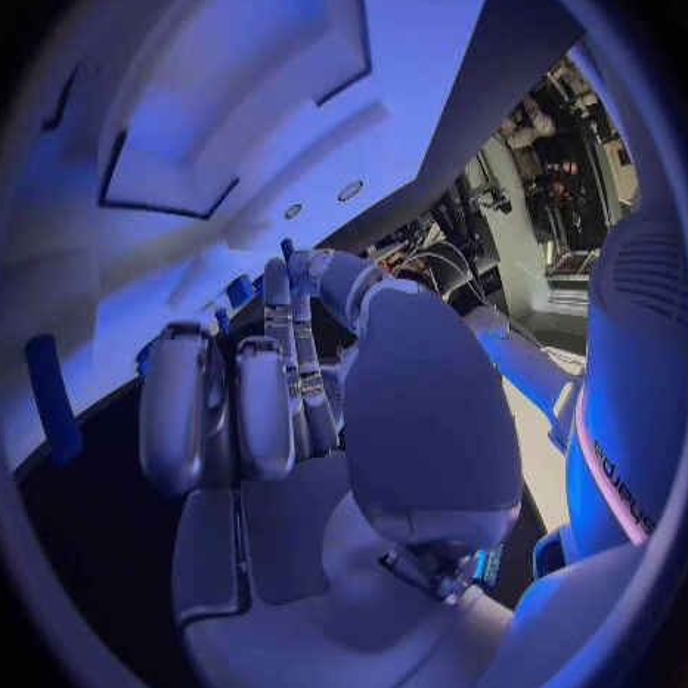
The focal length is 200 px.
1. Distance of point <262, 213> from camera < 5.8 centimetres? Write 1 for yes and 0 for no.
0
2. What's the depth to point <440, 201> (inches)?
about 19.4 inches
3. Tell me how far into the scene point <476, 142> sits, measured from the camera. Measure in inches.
about 6.7 inches
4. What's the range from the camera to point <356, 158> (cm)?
about 10.4 centimetres
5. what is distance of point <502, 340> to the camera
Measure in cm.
about 38.6 centimetres
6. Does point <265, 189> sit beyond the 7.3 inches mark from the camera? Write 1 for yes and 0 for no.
0
